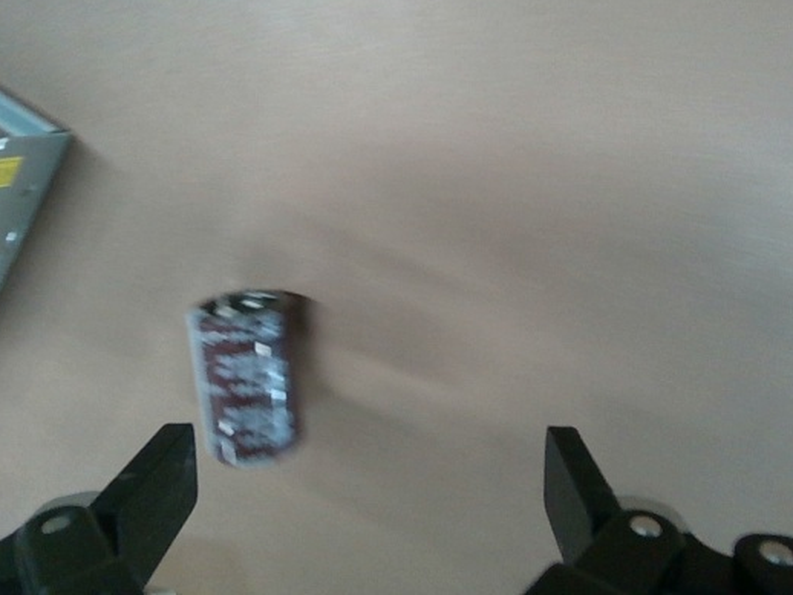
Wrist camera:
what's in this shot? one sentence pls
A blurry wrist-camera view of a dark reddish-brown cylinder with pale printing lying on a beige surface, with two black gripper jaws at the bottom and part of a grey metal object at the left edge.
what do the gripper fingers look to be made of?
They look like black plastic, with metal screws.
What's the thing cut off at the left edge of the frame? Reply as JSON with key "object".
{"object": "corner of a grey metal box or casing with a yellow label"}
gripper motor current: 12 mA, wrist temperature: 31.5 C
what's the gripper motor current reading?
12 mA
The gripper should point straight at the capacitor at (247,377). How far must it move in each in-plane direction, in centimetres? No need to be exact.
4cm to the left, then 2cm up.
